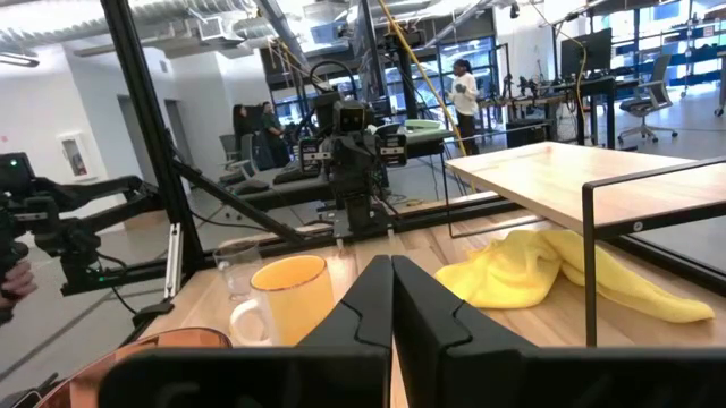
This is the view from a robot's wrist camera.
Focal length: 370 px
[request] What's the straight-line gap from fingertip to the cloth at (545, 272)? In centimeters, please.
[reply] about 41.7 cm
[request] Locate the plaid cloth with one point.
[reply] I can't answer that: there isn't a plaid cloth in the photo.
[request] How far must the fingertips go to be at the mug? In centimeters, please.
[reply] about 28.8 cm
